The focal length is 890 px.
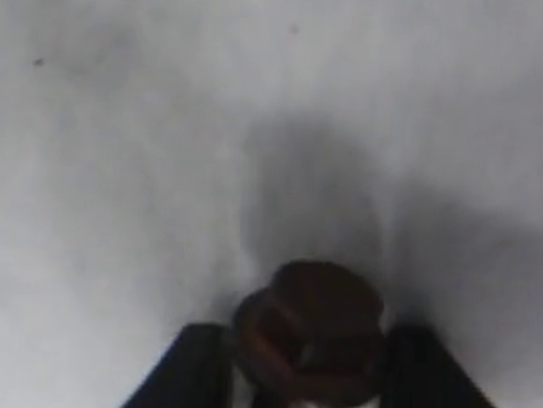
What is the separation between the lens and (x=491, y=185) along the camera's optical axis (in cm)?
10.5

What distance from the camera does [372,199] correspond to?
10.9cm

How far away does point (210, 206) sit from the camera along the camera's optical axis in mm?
114

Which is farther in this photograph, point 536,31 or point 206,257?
point 206,257

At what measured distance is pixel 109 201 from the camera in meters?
0.116

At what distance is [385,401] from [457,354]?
1.2cm

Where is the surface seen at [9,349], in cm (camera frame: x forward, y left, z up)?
(13.0, 3.7, -2.0)

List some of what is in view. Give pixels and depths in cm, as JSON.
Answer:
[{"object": "dark red bolt", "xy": [294, 392], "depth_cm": 10.4}]

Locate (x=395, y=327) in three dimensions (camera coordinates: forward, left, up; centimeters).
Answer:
(11.6, -1.6, -1.6)

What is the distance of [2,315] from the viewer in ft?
0.417

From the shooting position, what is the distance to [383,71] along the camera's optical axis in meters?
0.101

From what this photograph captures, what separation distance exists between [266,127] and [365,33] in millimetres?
17

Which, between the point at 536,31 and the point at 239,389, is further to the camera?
the point at 239,389

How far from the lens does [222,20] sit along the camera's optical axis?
0.102 metres

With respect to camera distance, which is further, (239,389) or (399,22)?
(239,389)

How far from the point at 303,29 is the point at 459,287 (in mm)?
38

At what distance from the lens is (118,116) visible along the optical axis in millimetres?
110

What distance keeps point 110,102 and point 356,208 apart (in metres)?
0.033
